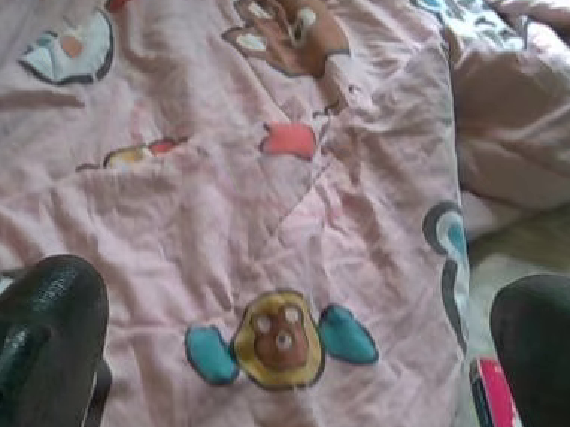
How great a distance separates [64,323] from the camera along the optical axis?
0.261ft

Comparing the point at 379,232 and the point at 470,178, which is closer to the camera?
the point at 379,232

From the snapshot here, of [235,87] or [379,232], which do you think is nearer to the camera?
[379,232]

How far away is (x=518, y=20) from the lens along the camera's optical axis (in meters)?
0.85

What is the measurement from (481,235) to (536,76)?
15.0 cm

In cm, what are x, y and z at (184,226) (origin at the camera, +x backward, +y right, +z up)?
(-45.7, -7.8, -1.0)

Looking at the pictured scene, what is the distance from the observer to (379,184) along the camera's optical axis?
0.49 metres

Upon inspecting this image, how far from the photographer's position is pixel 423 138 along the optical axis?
505 mm

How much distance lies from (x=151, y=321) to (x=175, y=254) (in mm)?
64

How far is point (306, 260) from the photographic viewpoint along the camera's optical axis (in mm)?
440

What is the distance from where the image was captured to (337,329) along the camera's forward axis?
407 mm

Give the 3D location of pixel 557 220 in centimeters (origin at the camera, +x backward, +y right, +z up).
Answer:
(-59.2, 26.4, -0.7)

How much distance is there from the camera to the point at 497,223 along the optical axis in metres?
0.55

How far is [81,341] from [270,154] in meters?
0.44

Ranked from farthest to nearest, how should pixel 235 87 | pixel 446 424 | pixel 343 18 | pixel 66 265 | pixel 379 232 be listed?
pixel 343 18 → pixel 235 87 → pixel 379 232 → pixel 446 424 → pixel 66 265

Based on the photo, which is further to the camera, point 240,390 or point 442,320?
point 442,320

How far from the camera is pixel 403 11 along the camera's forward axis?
2.760 feet

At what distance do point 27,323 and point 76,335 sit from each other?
0.01 meters

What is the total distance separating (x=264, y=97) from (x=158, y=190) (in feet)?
0.71

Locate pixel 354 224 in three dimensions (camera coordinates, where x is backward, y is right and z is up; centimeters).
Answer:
(-47.1, 5.3, -0.9)

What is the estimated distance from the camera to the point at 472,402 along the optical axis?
0.42 m

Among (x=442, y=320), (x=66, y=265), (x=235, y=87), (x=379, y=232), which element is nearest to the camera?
(x=66, y=265)

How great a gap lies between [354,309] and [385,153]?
0.496ft
